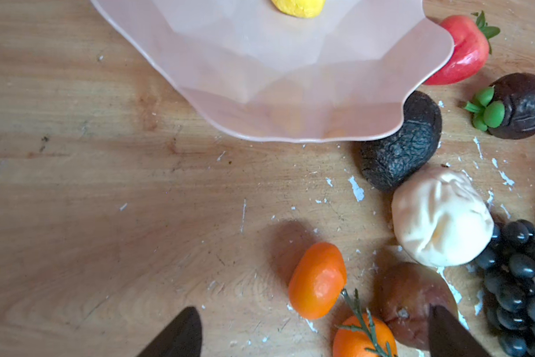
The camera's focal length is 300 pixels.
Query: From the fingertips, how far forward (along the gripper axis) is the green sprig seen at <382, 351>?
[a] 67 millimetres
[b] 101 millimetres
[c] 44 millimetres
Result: c
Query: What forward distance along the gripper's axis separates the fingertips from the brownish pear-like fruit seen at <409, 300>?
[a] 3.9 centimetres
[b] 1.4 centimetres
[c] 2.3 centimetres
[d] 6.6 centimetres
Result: d
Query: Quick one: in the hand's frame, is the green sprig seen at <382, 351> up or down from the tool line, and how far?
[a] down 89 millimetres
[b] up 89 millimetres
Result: a
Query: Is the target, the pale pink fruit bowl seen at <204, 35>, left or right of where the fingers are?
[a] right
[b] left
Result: b
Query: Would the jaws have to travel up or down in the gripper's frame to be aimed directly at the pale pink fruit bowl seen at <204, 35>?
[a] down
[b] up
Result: b
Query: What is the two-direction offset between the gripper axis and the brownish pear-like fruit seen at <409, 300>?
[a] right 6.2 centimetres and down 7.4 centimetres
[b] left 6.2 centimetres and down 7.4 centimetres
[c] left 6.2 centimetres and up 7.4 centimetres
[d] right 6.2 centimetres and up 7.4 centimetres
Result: a
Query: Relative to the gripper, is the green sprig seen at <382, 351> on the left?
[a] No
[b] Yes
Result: a
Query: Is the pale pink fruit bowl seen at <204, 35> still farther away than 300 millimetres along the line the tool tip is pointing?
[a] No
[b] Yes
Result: a
